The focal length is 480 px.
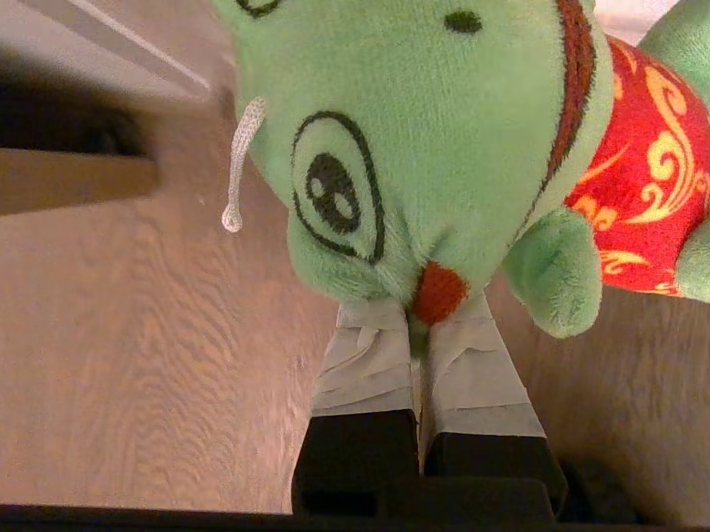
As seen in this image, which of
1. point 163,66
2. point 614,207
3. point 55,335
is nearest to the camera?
point 614,207

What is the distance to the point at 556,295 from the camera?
0.108 m

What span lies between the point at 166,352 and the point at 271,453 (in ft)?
0.641

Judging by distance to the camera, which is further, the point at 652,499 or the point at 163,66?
the point at 652,499

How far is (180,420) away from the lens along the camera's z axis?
2.076ft

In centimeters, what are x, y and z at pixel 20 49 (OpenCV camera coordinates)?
(-22.9, -14.8, 33.1)

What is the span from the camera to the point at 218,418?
63.5 centimetres

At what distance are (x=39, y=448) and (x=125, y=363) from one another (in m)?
0.172

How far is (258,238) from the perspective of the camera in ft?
1.936

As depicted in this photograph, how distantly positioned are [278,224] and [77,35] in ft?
1.002

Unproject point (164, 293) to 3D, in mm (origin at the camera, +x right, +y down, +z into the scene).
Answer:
(-236, 35, 598)

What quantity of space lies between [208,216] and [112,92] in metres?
0.168

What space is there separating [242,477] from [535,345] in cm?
43.6

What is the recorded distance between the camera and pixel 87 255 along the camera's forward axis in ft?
1.917

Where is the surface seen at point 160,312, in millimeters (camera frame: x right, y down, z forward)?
(-242, 59, 603)

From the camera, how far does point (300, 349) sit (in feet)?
2.034

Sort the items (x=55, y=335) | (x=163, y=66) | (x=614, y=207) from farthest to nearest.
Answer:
(x=55, y=335)
(x=163, y=66)
(x=614, y=207)

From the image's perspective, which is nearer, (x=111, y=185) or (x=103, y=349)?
(x=111, y=185)

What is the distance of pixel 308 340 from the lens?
618 mm

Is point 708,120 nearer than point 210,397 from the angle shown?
Yes

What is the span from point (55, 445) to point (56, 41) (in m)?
0.538

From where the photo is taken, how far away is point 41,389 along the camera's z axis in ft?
2.023

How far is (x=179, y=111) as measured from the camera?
54.8 cm
